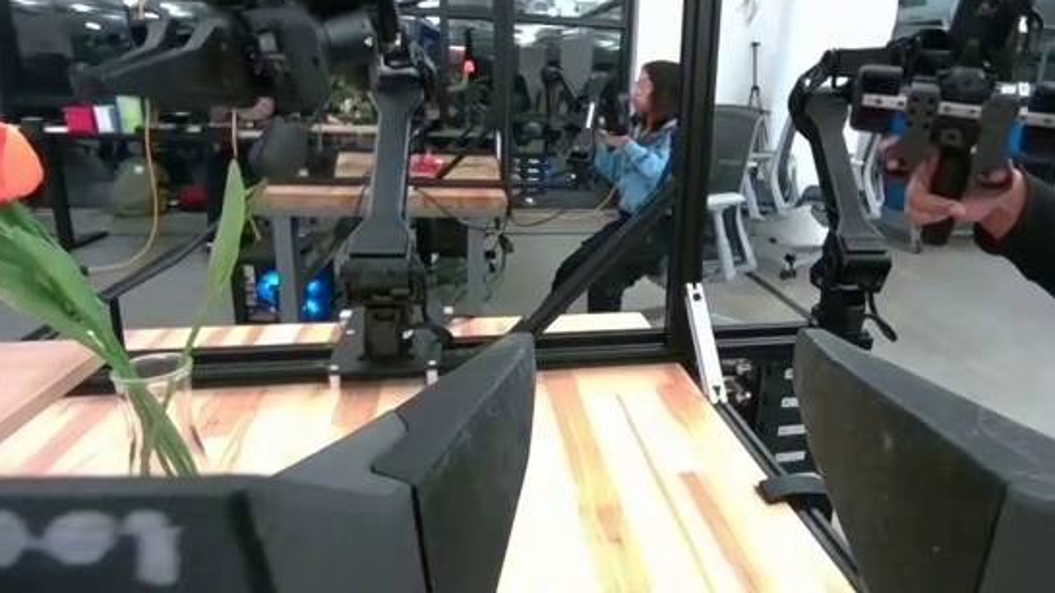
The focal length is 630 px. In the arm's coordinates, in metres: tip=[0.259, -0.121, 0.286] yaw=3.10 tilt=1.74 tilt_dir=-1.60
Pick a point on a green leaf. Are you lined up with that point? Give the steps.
Green leaf: at (225, 252)
Going straight down, the gripper lands: below the picture
Error right in the picture: about -0.276 m
Error up in the picture: about 0.315 m
Picture right, in the arm's axes = (cos(yaw), sin(yaw)) = (cos(3.10), sin(3.10)) = (-0.999, 0.042)
Picture up, in the arm's axes = (-sin(yaw), cos(yaw)) = (-0.042, -0.999)
Move = error right * picture right + error up * picture up = -0.276 * (-0.999, 0.042) + 0.315 * (-0.042, -0.999) = (0.262, -0.326) m
Goal = tip + move = (0.259, -0.121) + (0.262, -0.326) = (0.521, -0.447) m
Distance to move = sqrt(0.262^2 + (-0.326)^2) = 0.418 m
Lined up (within 0.02 m)? 0.418 >= 0.02, so no
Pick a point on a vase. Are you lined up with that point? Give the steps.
Vase: at (155, 392)
Going straight down, the gripper lands: below the picture
Error right in the picture: about -0.307 m
Error up in the picture: about 0.283 m
Picture right, in the arm's axes = (cos(yaw), sin(yaw)) = (cos(3.10), sin(3.10)) = (-0.999, 0.042)
Picture up, in the arm's axes = (-sin(yaw), cos(yaw)) = (-0.042, -0.999)
Move = error right * picture right + error up * picture up = -0.307 * (-0.999, 0.042) + 0.283 * (-0.042, -0.999) = (0.295, -0.296) m
Goal = tip + move = (0.259, -0.121) + (0.295, -0.296) = (0.554, -0.417) m
Distance to move = sqrt(0.295^2 + (-0.296)^2) = 0.418 m
Lined up (within 0.02 m)? 0.418 >= 0.02, so no
